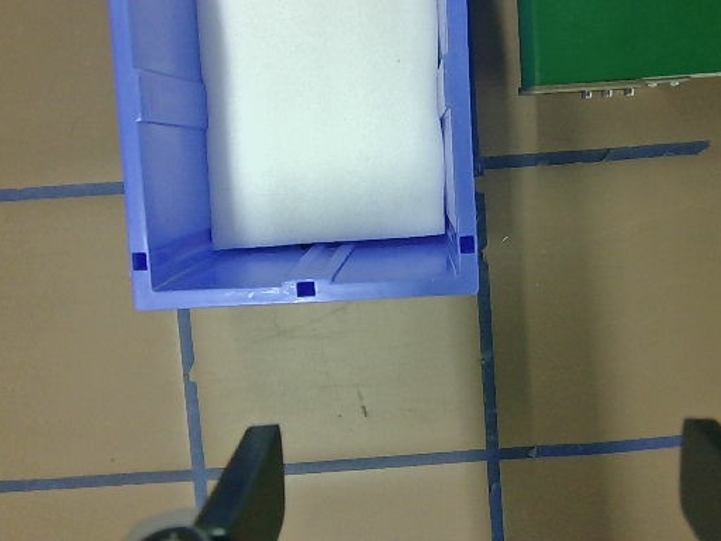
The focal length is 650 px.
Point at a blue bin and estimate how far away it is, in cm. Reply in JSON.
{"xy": [179, 272], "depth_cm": 41.9}
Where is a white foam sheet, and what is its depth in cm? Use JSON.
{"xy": [317, 13], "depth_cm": 47.1}
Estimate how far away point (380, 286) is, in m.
0.384
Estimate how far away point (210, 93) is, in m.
0.473
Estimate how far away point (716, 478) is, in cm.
12.3
